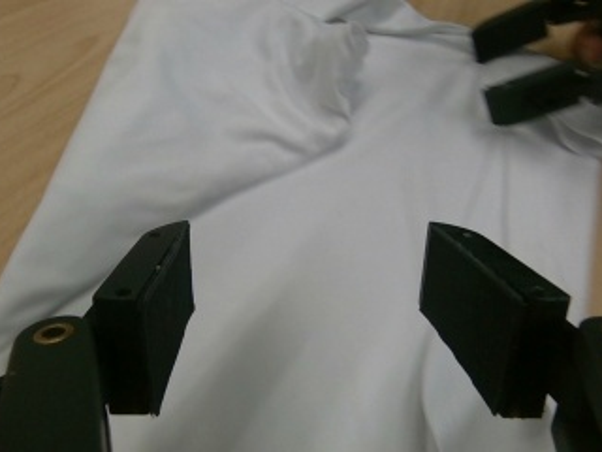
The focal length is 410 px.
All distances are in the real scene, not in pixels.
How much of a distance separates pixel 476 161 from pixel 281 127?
10.4 centimetres

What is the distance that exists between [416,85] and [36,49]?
0.718 feet

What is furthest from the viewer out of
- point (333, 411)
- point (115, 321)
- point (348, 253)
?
point (348, 253)

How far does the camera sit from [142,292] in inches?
2.67

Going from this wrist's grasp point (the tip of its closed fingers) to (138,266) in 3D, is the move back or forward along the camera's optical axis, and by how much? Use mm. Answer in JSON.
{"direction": "back", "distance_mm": 37}

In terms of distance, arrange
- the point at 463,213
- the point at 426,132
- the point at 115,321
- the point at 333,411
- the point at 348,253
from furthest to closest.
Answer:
the point at 426,132 > the point at 463,213 > the point at 348,253 > the point at 333,411 > the point at 115,321

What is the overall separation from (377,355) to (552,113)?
155 millimetres

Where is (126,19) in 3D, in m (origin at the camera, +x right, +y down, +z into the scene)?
(-0.107, -0.127, 0.244)

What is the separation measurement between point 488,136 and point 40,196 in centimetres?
22.8

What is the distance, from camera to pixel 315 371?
0.477ft

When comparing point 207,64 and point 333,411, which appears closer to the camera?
point 333,411

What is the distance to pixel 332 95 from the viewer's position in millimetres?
232

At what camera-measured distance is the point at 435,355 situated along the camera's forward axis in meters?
0.157

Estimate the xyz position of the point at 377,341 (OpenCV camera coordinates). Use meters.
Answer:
(0.028, 0.044, 0.156)

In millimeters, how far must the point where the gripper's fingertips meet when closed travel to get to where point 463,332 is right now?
45

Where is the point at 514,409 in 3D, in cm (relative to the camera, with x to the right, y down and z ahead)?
(3.7, 3.2, 7.3)

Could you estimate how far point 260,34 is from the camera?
0.256 meters

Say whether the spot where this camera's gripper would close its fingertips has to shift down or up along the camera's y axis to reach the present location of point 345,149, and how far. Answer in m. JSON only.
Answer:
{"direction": "up", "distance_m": 0.046}

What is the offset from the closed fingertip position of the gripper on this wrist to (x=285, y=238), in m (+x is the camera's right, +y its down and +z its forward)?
(-0.009, -0.002, 0.060)

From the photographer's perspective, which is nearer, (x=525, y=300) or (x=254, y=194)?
(x=525, y=300)

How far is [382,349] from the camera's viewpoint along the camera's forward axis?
15.5 centimetres

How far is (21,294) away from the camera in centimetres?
14.1

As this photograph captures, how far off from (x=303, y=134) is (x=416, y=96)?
80mm

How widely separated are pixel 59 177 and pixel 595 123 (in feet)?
0.952

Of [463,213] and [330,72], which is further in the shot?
[330,72]

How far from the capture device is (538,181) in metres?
0.220

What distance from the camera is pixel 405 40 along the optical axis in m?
0.278
